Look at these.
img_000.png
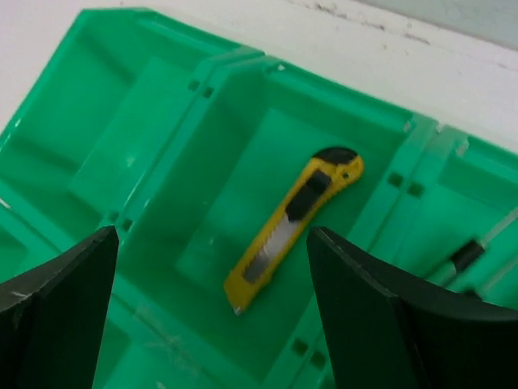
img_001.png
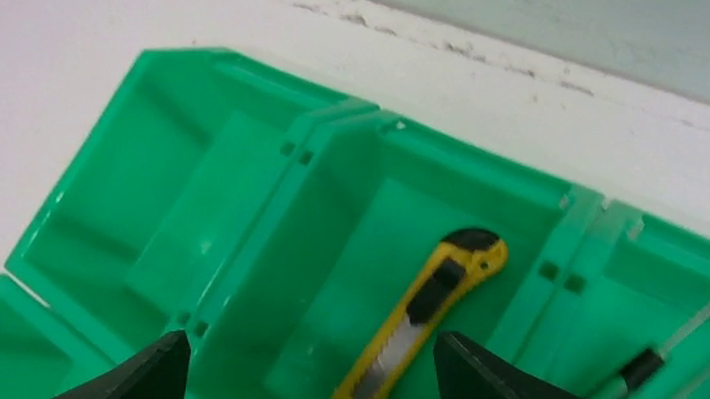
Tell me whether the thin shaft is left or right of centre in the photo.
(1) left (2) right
2
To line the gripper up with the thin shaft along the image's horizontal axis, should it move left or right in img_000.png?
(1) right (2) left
1
